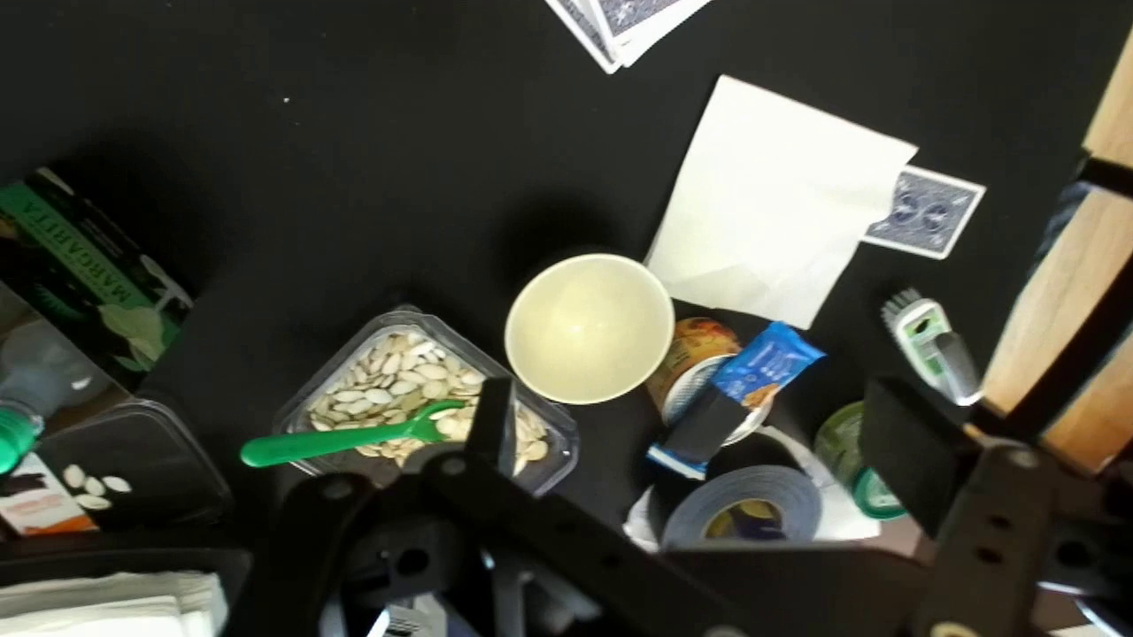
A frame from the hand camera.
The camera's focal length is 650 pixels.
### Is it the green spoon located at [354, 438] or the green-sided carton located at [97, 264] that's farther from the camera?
green spoon

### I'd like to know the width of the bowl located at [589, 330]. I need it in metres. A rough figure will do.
0.11

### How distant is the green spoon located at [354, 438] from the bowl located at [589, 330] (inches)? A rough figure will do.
7

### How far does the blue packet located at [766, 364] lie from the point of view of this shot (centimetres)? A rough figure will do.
47

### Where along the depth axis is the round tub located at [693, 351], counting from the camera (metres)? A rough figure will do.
0.48

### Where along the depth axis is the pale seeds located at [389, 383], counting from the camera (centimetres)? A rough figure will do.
45

